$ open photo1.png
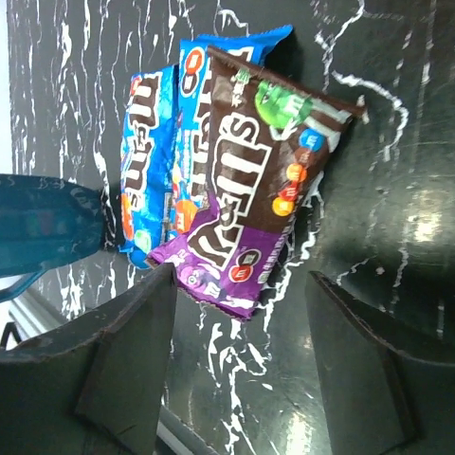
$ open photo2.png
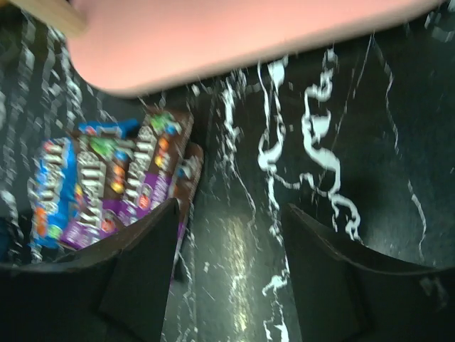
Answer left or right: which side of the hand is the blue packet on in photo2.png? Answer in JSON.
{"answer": "left"}
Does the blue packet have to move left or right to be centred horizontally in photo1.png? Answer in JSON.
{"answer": "right"}
